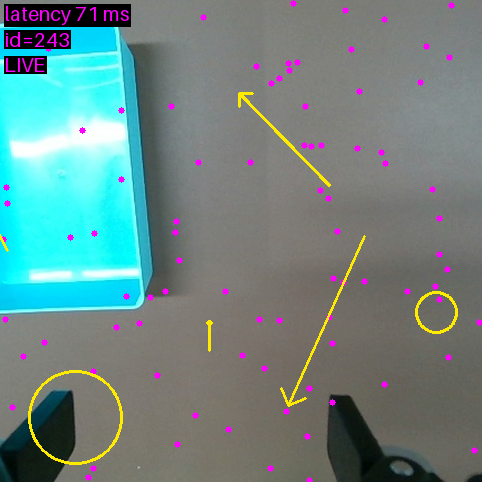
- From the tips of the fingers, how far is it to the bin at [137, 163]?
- about 42.6 centimetres
